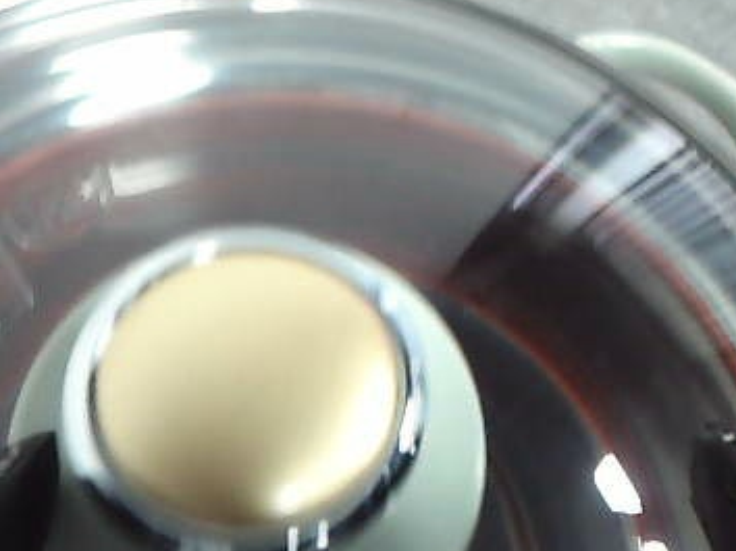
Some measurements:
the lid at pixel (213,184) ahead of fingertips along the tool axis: 103 millimeters
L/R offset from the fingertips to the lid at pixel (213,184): Left by 40 millimeters
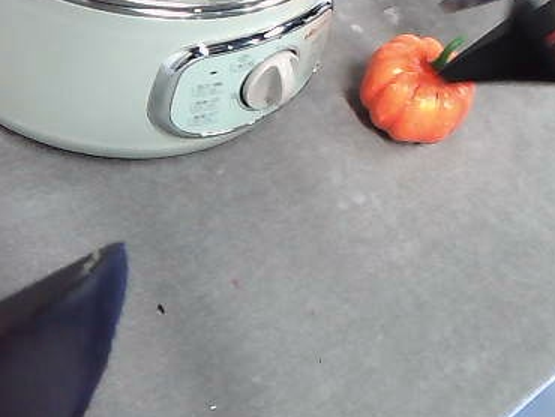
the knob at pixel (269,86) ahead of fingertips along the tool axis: 258 millimeters
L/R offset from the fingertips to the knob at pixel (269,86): Left by 52 millimeters
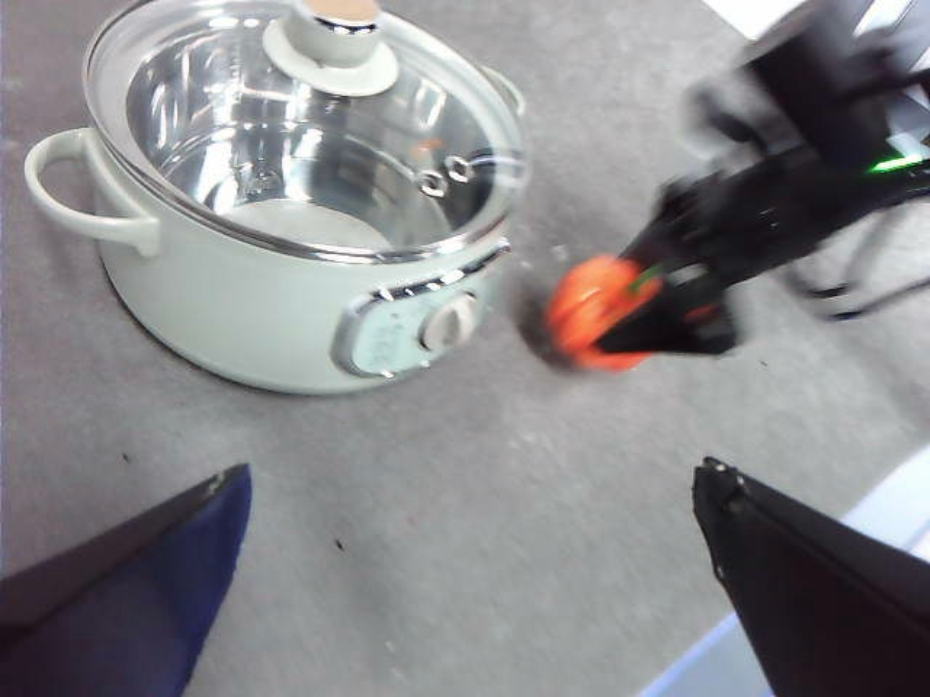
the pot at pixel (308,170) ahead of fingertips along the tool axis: 382 millimeters
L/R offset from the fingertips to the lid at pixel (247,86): Left by 145 millimeters
